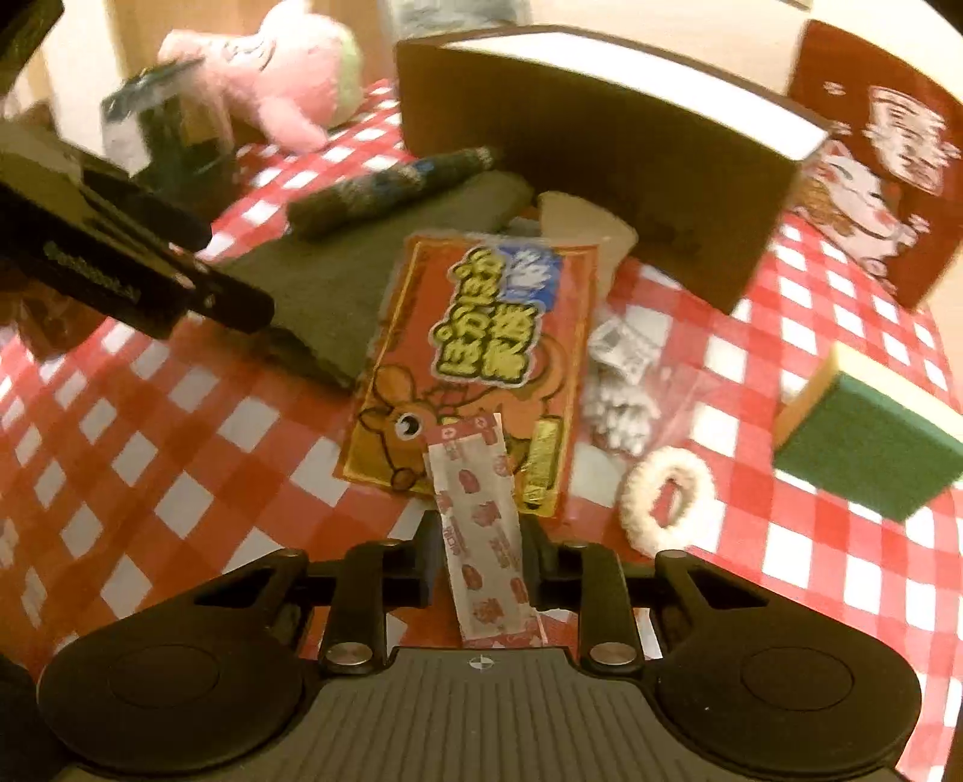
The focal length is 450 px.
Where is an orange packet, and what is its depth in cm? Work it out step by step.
Position in the image: (486, 329)
Endpoints: (379, 347), (578, 382)
Apparent size = √((578 - 379)² + (382 - 347)²) = 202 px
Real size ≈ 9.8 cm
Depth = focal length · real size / apparent size = 450 · 9.8 / 202 = 21.8 cm
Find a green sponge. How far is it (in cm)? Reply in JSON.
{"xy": [860, 432], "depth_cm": 15.8}
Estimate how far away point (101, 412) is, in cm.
21.5
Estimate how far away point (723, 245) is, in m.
0.231
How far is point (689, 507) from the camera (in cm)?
17.4
